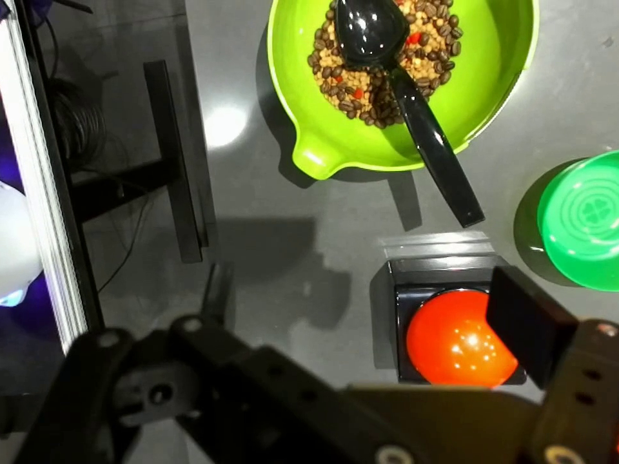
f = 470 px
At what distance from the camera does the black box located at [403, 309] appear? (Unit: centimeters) Roughly 40.5 cm.
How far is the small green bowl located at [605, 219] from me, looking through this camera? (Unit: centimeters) Roughly 44.2 cm.
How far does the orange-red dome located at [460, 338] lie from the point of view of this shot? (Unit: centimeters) Roughly 37.4 cm.
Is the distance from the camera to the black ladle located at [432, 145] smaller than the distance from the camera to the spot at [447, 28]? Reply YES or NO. YES.
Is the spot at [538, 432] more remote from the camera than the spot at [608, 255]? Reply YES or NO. NO.
